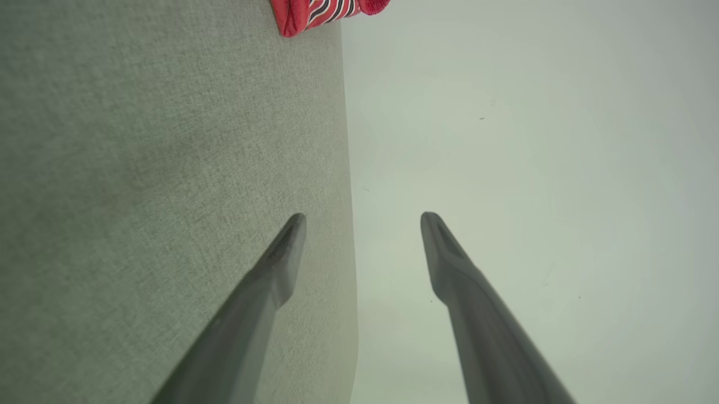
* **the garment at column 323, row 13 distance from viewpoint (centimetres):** 21.5
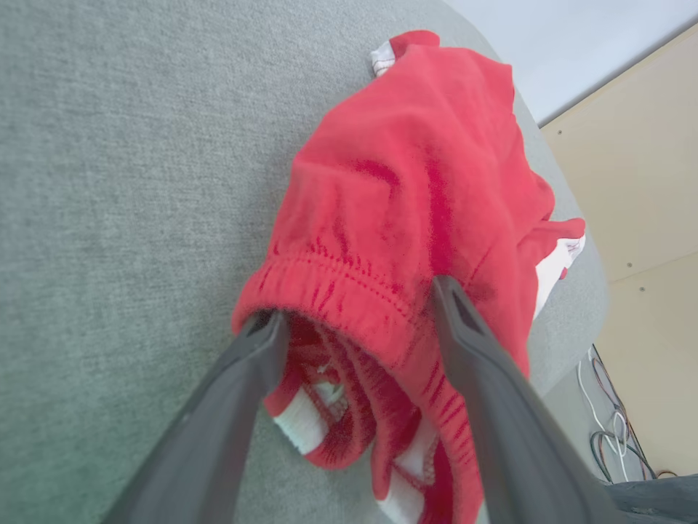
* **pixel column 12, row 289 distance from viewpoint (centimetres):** 8.6
